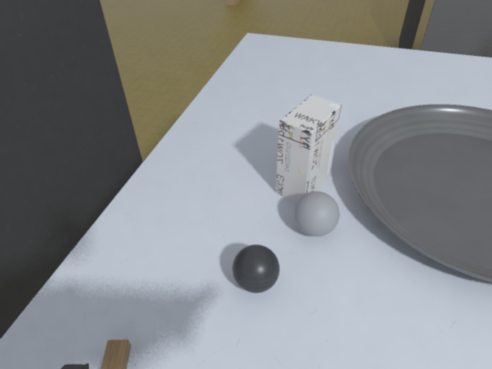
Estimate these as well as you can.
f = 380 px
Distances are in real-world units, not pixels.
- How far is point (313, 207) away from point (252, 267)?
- ~8.2cm
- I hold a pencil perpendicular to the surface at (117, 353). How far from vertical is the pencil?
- ~0°
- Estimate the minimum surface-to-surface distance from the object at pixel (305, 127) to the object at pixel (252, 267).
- ~8.4cm
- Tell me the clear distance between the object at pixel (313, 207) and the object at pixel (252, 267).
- ~4.2cm
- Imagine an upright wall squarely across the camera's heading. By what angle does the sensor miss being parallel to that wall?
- ~43°
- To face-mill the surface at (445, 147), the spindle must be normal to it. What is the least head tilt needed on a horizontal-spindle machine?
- ~90°
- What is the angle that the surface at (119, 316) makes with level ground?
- ~0°
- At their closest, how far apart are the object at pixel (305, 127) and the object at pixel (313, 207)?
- ~1.0cm
